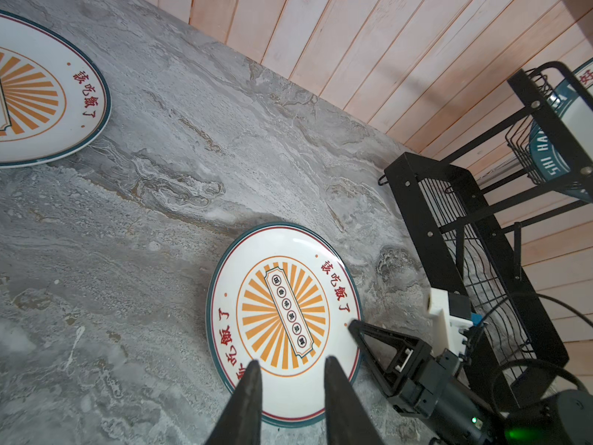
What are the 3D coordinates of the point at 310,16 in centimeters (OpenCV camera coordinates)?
(2.4, -34.1, 45.4)

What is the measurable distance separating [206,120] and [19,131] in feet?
0.62

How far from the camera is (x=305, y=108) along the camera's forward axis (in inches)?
19.56

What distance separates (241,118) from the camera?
39.4cm

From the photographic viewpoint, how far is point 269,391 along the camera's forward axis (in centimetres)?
24.6

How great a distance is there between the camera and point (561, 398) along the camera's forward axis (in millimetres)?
192

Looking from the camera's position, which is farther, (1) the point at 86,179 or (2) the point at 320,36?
(2) the point at 320,36

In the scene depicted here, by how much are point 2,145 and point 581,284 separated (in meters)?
1.04

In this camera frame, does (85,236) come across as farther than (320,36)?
No

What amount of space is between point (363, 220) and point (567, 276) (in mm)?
603

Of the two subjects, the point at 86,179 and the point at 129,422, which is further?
the point at 86,179

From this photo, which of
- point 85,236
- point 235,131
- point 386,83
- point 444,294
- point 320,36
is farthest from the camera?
point 386,83

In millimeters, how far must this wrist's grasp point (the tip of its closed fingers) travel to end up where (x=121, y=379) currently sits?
187

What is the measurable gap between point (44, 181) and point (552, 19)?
32.08 inches

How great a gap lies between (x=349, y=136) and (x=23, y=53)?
1.585ft

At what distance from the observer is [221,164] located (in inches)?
13.30

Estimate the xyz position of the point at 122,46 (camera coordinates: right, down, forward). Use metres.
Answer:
(-0.234, -0.220, 0.338)

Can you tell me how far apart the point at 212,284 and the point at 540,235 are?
0.87m

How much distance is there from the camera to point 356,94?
57.1cm

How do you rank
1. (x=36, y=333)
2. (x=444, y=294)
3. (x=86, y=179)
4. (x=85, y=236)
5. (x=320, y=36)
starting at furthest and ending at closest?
(x=320, y=36)
(x=444, y=294)
(x=86, y=179)
(x=85, y=236)
(x=36, y=333)

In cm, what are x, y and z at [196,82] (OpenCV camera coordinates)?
(-15.0, -19.6, 37.7)

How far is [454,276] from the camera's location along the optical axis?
38.7 centimetres

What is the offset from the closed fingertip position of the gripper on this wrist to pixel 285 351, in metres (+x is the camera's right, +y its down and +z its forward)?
(-0.010, 0.080, 0.180)

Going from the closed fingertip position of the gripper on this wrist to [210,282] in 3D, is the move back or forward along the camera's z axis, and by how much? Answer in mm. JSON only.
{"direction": "forward", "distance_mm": 152}

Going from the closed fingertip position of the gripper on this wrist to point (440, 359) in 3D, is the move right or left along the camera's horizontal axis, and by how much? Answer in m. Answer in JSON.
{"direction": "right", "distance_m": 0.148}

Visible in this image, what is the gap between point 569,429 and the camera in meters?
0.18

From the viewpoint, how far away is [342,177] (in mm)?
464
